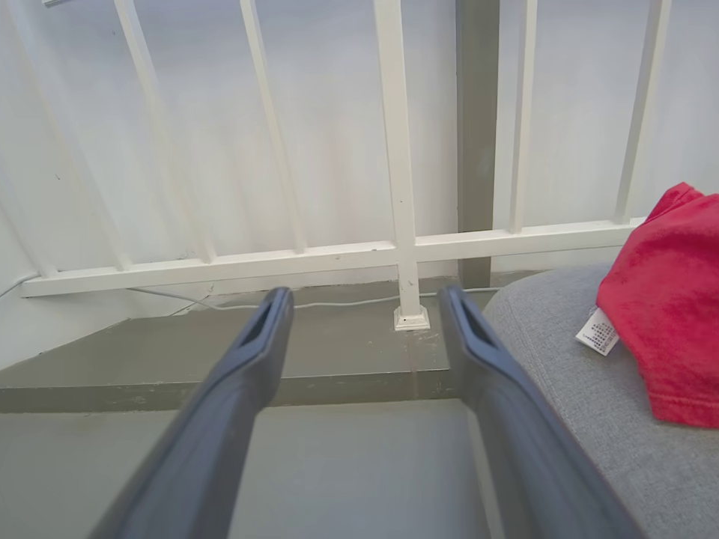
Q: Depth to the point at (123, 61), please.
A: 30.3 in
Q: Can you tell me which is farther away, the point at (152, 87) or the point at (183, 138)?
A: the point at (183, 138)
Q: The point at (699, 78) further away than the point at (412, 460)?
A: yes
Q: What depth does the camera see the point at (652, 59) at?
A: 21.1 in
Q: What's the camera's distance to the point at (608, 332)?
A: 11.1 in
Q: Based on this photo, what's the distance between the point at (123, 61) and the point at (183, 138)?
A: 7.6 in
